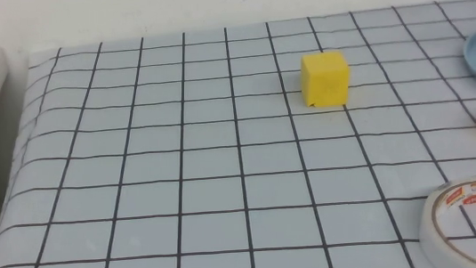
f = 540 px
After mirroring the image horizontally, which of the two has the larger x coordinate, the yellow cube seen at (325,78) or the tape roll?
=> the yellow cube
If this photo were rotated 90 degrees counterclockwise, would the tape roll end up above or below the yellow cube seen at (325,78)?
=> above
